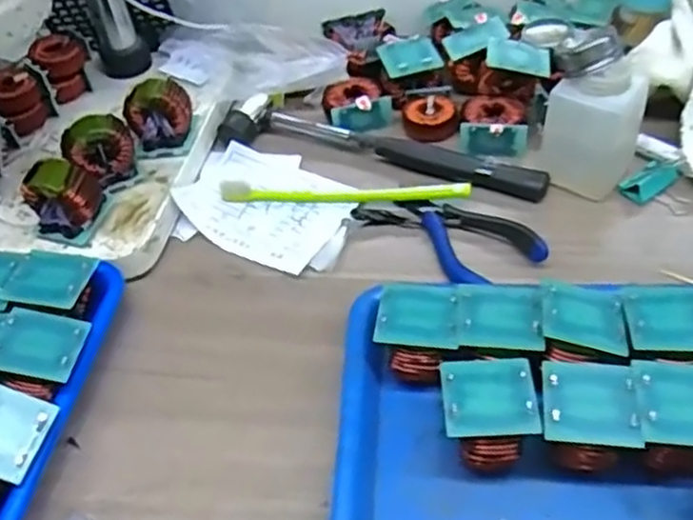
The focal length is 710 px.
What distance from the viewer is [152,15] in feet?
2.256

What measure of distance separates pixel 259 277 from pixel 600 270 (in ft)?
0.763

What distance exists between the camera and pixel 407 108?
59.7cm

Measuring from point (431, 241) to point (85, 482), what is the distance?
0.275 m

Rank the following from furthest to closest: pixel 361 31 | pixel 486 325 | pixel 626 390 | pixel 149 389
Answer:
pixel 361 31 → pixel 149 389 → pixel 486 325 → pixel 626 390

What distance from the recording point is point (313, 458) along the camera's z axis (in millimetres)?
418

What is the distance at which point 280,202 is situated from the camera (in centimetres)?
55.4

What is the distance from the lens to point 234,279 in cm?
50.8

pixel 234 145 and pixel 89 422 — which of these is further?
pixel 234 145

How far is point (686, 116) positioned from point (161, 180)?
1.304 ft

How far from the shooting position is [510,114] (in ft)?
1.870

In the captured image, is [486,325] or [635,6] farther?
[635,6]

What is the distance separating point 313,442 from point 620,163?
0.981 ft

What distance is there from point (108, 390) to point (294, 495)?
0.138 meters

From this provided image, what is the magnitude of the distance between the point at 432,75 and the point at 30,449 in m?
0.423

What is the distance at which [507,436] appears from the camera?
0.361 meters

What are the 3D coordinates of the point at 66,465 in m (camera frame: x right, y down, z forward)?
(-0.165, 0.121, 0.421)

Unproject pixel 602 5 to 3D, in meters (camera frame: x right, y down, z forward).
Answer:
(0.221, -0.221, 0.619)

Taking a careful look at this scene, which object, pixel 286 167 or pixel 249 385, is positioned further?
pixel 286 167

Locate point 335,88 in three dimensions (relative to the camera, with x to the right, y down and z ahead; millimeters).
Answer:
(-9, -148, 615)

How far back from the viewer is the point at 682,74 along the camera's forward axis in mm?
539

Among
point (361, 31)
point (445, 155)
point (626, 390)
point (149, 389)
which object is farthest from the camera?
point (361, 31)

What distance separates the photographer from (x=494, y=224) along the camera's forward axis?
500mm
